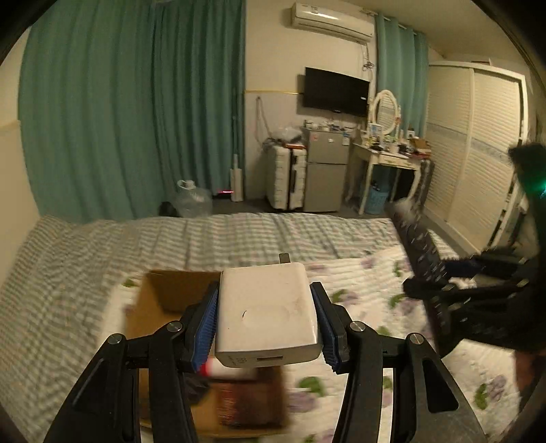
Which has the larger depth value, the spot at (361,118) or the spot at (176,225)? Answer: the spot at (361,118)
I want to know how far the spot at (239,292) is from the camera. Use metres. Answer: 0.10 metres
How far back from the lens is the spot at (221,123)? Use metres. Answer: 1.88 metres
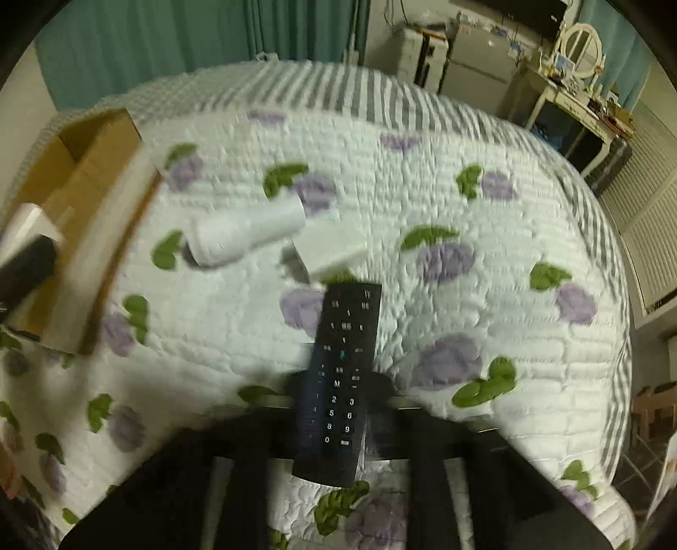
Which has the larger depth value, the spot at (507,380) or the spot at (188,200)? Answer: the spot at (188,200)
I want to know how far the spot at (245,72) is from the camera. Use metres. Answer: 0.29 metres
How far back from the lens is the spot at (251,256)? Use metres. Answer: 0.22 metres
